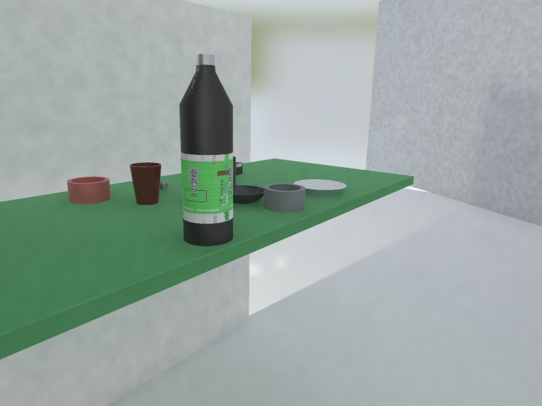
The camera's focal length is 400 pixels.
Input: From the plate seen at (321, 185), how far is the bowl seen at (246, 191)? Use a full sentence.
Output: The estimated distance from the bowl seen at (246, 191) to the plate seen at (321, 185) is 0.242 meters.
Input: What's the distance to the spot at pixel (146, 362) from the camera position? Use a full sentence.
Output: From the look of it, the spot at pixel (146, 362) is 1.566 meters from the camera.
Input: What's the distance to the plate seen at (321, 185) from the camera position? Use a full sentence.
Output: The image puts the plate seen at (321, 185) at a depth of 1.161 meters.
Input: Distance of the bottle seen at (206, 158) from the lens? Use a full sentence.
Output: From the lens, the bottle seen at (206, 158) is about 0.649 meters away.
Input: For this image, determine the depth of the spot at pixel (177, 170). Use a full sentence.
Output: The distance between the lens and the spot at pixel (177, 170) is 1.530 meters.
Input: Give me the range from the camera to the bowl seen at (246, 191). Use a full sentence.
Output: The camera is separated from the bowl seen at (246, 191) by 1.035 meters.
